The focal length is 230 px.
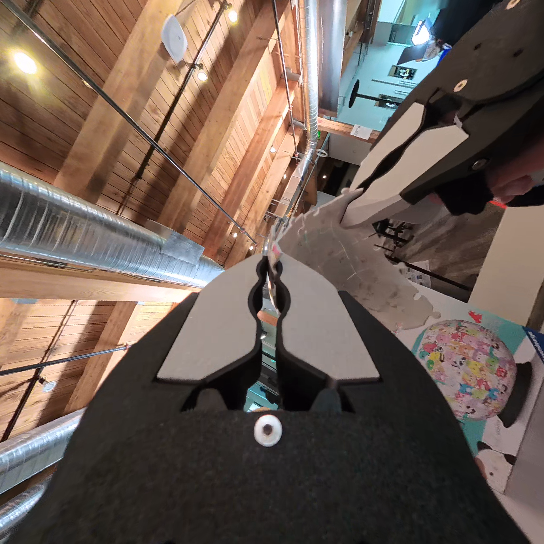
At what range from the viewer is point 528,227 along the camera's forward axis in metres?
0.403

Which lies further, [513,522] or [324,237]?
[324,237]

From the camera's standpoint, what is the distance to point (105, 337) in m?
3.183

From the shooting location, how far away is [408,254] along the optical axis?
12.099ft

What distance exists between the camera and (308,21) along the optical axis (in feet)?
11.196

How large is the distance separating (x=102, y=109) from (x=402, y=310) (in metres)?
2.889

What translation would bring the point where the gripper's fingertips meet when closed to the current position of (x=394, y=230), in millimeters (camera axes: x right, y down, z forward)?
(2494, -837, 4511)

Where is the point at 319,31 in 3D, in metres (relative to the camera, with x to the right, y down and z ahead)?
(0.824, -4.173, 3.962)

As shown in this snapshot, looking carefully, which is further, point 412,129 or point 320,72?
point 320,72

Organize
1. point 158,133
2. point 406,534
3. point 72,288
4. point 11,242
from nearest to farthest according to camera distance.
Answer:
point 406,534, point 11,242, point 72,288, point 158,133

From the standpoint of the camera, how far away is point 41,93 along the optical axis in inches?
69.26

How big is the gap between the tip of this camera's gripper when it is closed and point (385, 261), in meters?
0.108

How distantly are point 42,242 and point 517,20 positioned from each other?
2047 mm

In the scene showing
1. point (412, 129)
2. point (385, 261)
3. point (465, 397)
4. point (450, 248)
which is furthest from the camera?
point (450, 248)

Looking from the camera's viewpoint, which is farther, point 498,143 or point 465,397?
point 465,397

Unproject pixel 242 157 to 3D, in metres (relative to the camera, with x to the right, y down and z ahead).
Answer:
(-0.591, -2.297, 4.598)

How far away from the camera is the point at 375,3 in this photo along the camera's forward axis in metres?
4.888

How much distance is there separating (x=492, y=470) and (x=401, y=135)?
1.248ft

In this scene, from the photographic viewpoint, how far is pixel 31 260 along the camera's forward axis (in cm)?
179.0

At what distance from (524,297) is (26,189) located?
6.748 ft

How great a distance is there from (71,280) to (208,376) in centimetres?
256.8

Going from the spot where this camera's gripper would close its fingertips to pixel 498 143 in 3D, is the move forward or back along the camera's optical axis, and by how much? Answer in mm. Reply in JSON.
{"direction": "back", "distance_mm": 34}

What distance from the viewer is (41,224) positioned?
1390 mm

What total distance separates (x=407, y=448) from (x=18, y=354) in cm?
363.3

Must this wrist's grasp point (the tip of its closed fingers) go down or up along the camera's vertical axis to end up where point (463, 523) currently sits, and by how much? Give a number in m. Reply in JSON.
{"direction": "down", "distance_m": 0.051}

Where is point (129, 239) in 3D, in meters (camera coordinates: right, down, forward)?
(-1.249, -0.282, 1.998)

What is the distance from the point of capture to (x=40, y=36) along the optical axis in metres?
1.269
